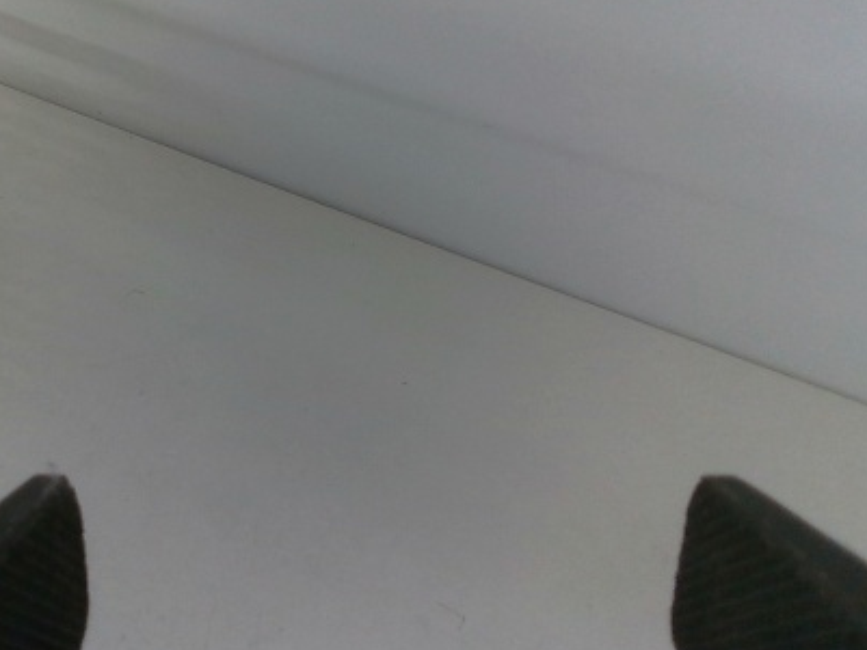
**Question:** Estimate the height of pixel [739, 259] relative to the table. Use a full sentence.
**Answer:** Pixel [739, 259] is 7.1 centimetres above the table.

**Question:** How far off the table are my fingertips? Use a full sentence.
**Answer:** The fingertips are 35.6 centimetres off the table.

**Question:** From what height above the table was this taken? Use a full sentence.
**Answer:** The camera is 46.9 centimetres above the table.

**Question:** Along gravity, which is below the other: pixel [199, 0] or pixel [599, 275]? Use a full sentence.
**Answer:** Of pixel [199, 0] and pixel [599, 275], pixel [599, 275] is lower.

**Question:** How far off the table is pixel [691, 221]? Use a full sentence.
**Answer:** Measured up from the table, pixel [691, 221] is at 8.6 centimetres.

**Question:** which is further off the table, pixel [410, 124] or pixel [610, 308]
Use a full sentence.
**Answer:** Of pixel [410, 124] and pixel [610, 308], pixel [410, 124] is higher.

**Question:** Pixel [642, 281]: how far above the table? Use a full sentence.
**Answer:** Pixel [642, 281] is 3.0 centimetres above the table.

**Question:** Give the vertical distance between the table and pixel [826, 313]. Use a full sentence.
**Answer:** Pixel [826, 313] is 5.3 centimetres above the table.

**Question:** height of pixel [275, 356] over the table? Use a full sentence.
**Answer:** Measured up from the table, pixel [275, 356] is at 0.0 centimetres.

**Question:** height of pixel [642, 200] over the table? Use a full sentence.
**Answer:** Relative to the table, the height of pixel [642, 200] is 9.1 centimetres.

